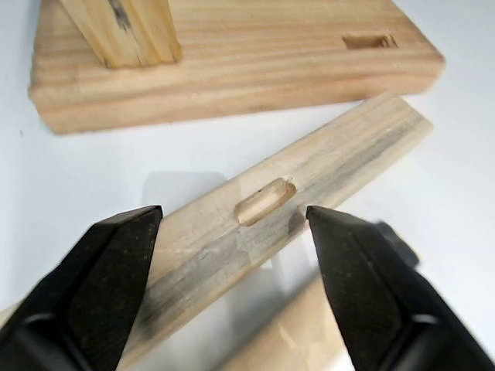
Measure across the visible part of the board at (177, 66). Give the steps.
Actual size ≈ 26.4 cm
Edge pixels: (32, 66), (442, 66)
Apparent size = 442 - 32 = 410 px
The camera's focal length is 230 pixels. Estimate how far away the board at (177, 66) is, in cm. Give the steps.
Distance = focal length * actual size / apparent size = 230 * 26.4 / 410 = 14.8 cm
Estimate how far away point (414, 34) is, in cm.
17.5
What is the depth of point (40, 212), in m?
0.12
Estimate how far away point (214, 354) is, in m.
0.10
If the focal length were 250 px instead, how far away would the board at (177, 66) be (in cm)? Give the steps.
Distance = focal length * actual size / apparent size = 250 * 26.4 / 410 = 16.1 cm
